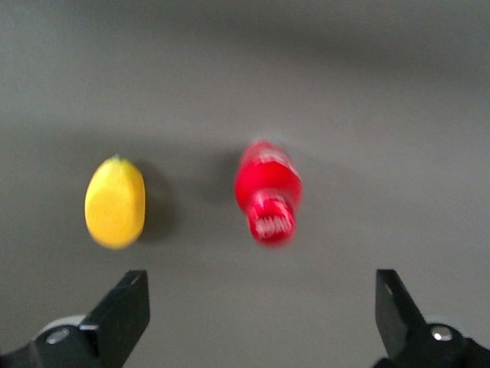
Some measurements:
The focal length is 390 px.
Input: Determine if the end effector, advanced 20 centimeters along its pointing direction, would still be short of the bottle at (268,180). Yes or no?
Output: no
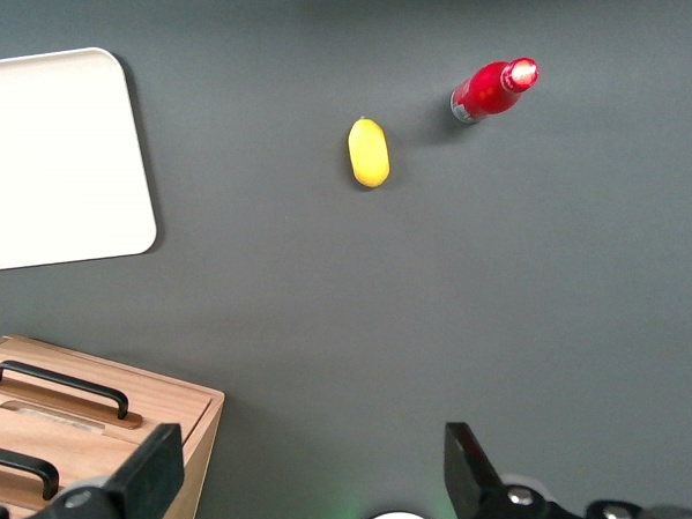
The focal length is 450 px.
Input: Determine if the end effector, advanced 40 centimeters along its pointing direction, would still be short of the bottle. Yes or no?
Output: no
